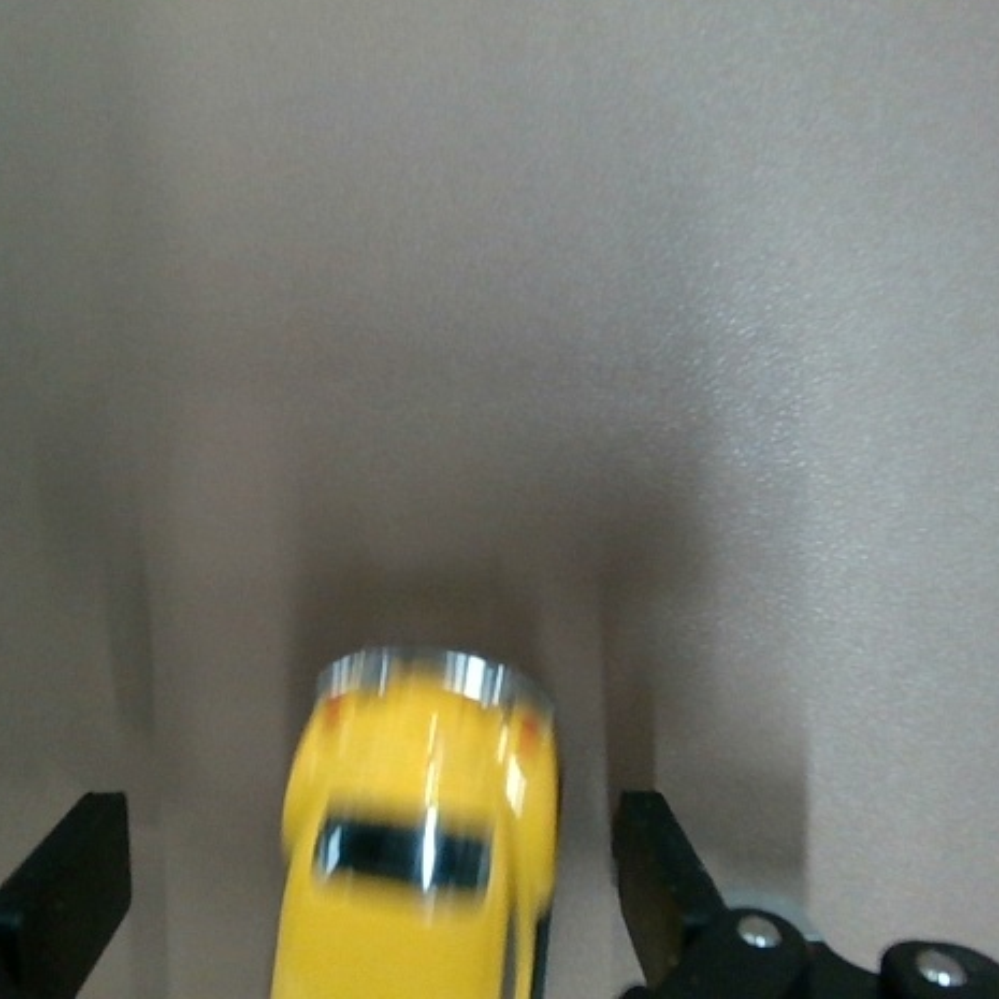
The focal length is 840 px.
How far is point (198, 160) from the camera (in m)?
0.147
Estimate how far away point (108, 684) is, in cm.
15.7
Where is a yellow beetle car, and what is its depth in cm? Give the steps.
Position in the image: (424, 785)
Endpoints: (283, 818), (555, 837)
Span in pixels = √((555 − 283)² + (837 − 818)²) = 273 px
Physical span ≈ 4.1 cm
Distance from the camera = focal length × physical span / span in pixels = 840 × 4.1 / 273 = 12.6 cm
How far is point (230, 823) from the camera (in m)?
0.155
